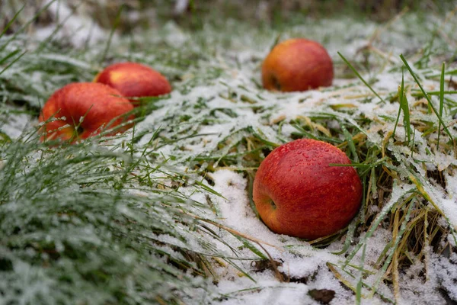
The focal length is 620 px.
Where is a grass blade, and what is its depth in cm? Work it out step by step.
Pixel: (426, 97)
Opposite edges: (401, 55), (453, 140)
Size in pixels = sqrt((453 - 401)**2 + (140 - 55)**2) = 100 px
Physical size ~ 7.0 cm
Distance from the camera = focal length * physical size / size in pixels = 620 * 7.0 / 100 = 43.4 cm
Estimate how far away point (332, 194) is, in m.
0.426
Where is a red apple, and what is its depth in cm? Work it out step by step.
Pixel: (306, 190)
Opposite edges: (254, 187), (361, 193)
Size in pixels = sqrt((361 - 254)**2 + (193 - 187)**2) = 107 px
Physical size ~ 7.6 cm
Distance from the camera = focal length * physical size / size in pixels = 620 * 7.6 / 107 = 44.0 cm
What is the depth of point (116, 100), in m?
0.536
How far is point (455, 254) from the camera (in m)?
0.408
